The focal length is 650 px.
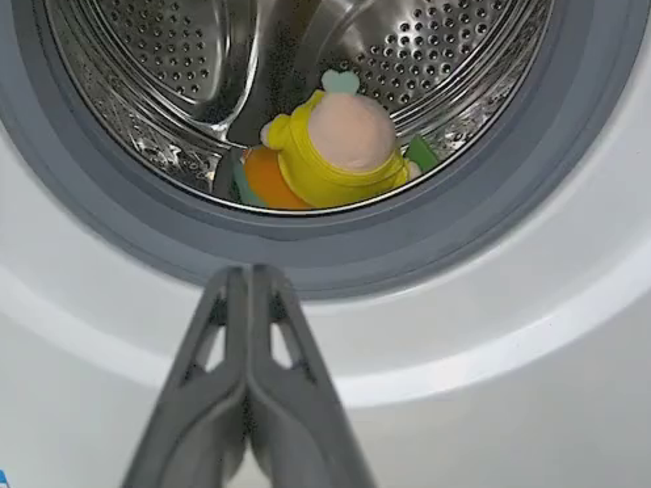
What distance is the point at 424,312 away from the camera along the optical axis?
0.420m

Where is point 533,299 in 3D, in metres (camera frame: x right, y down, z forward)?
(0.128, 0.035, 0.412)

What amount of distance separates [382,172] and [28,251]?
27.9cm

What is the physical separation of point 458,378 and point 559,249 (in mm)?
107

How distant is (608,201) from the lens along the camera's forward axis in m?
0.375

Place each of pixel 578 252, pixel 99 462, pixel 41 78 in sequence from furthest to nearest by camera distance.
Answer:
pixel 99 462 > pixel 578 252 > pixel 41 78

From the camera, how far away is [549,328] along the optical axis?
41.4 centimetres

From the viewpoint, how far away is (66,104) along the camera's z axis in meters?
0.371

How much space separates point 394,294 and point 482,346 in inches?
2.76

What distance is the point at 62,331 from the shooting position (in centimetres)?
41.4

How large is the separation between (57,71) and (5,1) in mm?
64

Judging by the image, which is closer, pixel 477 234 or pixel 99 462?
pixel 477 234

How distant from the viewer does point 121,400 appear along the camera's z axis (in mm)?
441

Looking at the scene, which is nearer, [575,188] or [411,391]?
[575,188]

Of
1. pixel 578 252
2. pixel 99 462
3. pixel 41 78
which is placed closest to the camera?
pixel 41 78

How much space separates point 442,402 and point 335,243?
0.129 metres

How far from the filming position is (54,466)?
0.484 meters

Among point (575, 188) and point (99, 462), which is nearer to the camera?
point (575, 188)

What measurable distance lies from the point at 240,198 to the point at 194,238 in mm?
104

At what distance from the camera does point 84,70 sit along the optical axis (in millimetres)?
404

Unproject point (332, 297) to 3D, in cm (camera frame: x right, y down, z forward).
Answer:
(0.3, 3.5, 41.4)

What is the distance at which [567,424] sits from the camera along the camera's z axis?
17.75 inches

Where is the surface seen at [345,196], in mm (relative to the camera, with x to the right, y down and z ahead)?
(14, -39, 531)
